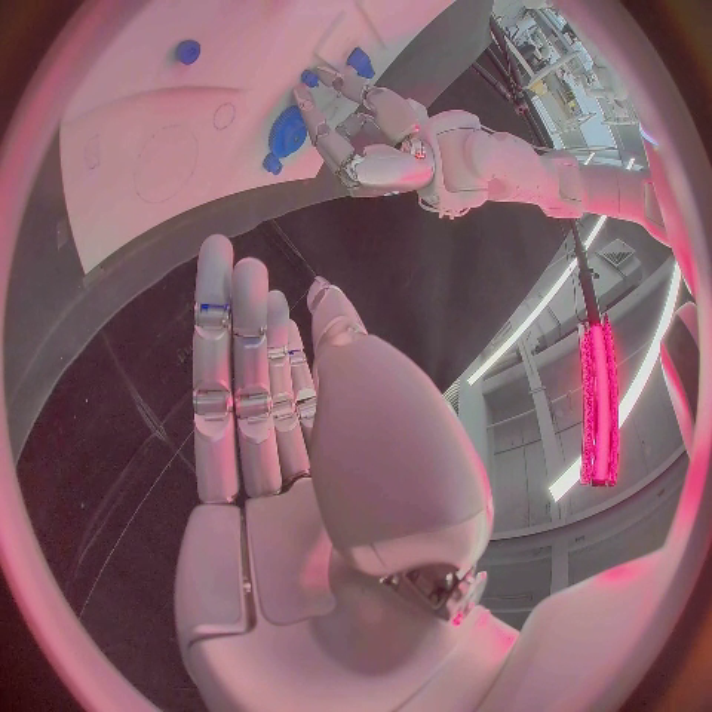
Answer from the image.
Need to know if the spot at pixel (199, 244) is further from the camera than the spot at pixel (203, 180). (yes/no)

yes

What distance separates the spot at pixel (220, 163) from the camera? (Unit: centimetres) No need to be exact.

13 centimeters

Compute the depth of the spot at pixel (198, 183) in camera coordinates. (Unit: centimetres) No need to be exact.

12 centimeters

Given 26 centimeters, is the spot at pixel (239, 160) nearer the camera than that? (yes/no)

yes

